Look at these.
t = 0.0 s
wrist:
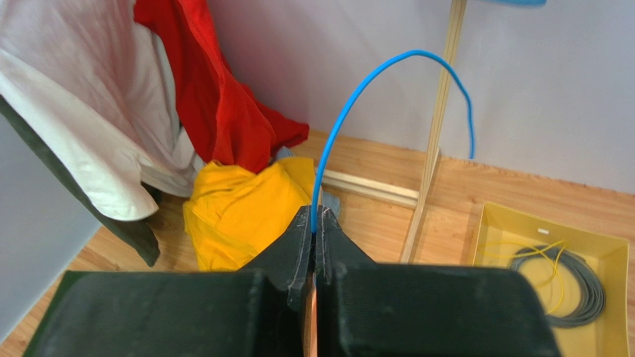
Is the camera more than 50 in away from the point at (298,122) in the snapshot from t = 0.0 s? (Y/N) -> N.
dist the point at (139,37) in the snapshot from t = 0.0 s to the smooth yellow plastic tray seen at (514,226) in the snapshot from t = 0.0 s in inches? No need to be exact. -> About 29 in.
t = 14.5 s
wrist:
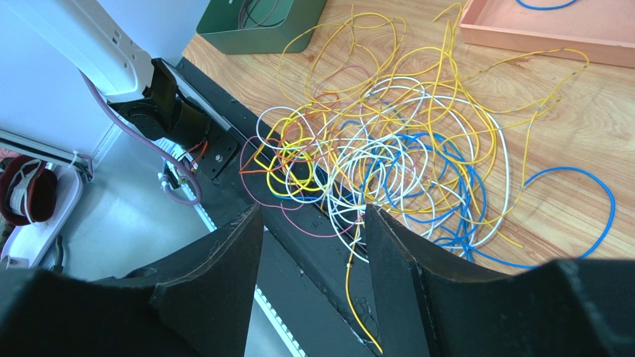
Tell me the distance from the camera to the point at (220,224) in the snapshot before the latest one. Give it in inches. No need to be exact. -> About 20 in.
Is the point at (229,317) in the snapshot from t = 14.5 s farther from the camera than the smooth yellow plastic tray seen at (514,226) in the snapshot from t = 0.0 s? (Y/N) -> N.
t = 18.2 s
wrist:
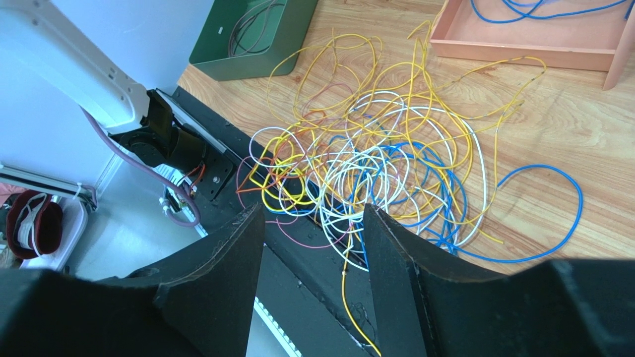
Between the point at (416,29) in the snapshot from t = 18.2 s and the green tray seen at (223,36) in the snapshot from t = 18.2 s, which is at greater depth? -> The green tray seen at (223,36) in the snapshot from t = 18.2 s.
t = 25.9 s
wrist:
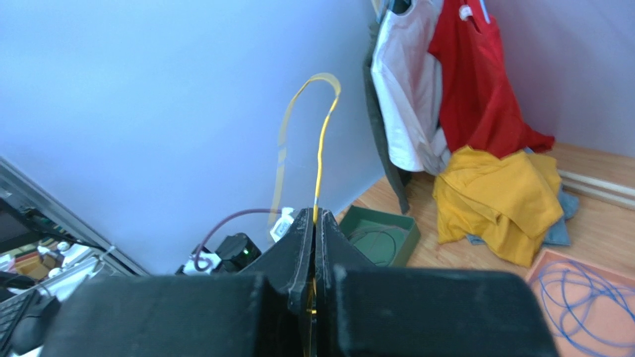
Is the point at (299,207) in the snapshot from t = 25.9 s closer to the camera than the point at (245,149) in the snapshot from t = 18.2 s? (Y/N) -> N.
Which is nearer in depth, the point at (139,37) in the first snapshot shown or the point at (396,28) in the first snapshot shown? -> The point at (396,28) in the first snapshot shown.
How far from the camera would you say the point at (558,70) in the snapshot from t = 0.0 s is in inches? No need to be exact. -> About 17 in.
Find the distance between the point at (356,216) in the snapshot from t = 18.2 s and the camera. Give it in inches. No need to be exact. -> About 14 in.
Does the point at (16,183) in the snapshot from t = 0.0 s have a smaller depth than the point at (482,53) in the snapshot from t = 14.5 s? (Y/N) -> N.
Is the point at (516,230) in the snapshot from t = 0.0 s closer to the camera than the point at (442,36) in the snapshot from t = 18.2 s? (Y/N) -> N.
